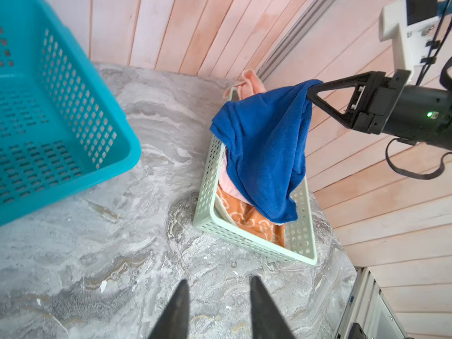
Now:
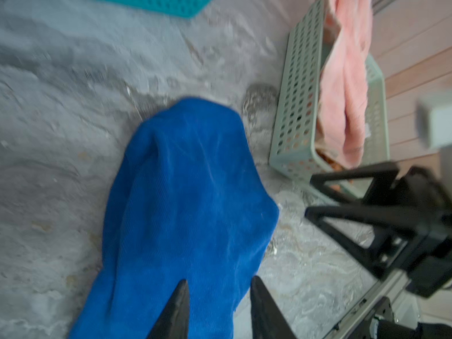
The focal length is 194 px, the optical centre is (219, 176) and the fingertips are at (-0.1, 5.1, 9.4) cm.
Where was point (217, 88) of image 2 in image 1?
[135, 233]
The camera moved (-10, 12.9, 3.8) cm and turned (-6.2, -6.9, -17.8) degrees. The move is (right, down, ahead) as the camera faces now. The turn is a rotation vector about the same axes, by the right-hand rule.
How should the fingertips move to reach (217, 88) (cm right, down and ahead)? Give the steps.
In image 1: (135, 233)
Lens distortion: small, but non-square pixels can throw off triangulation
Depth by eye ≈ 27.9 cm
Right of the camera ≈ -0.3 cm
Down from the camera ≈ -11.9 cm
Offset = (right, down, depth) - fingertips = (-0.3, -11.9, 27.9) - (-0.1, 5.1, 9.4) = (-0.2, -17.0, 18.5) cm
Between the fingers? no
